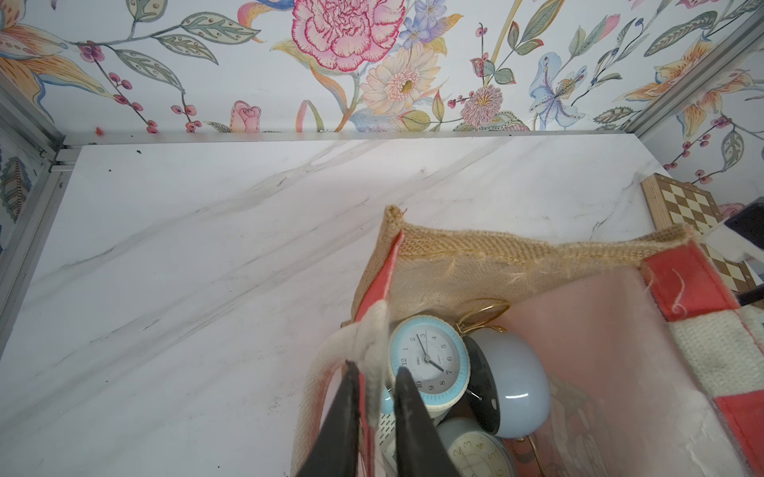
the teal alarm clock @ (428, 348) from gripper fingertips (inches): 7
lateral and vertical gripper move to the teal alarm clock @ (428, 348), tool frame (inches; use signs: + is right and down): (2, 5)
